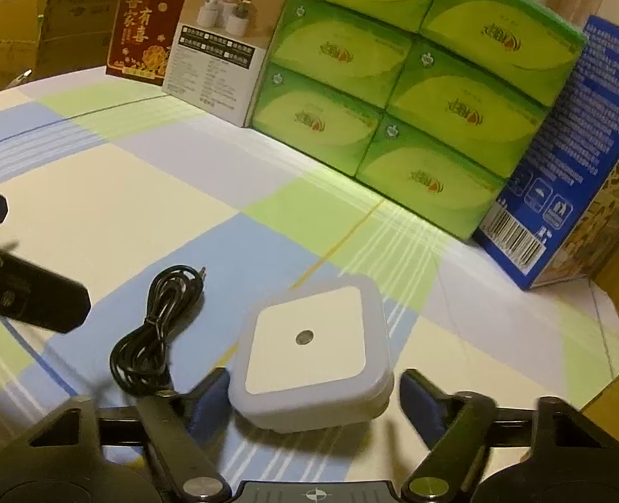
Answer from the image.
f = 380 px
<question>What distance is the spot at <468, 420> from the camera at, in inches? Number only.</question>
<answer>3.1</answer>
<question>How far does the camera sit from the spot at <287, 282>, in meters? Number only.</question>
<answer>0.233</answer>
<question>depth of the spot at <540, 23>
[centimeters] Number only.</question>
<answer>23.7</answer>
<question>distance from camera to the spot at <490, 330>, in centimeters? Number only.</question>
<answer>26.4</answer>
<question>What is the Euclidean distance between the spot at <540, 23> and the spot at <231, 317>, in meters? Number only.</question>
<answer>0.326</answer>
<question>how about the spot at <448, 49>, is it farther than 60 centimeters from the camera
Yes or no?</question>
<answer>No.</answer>
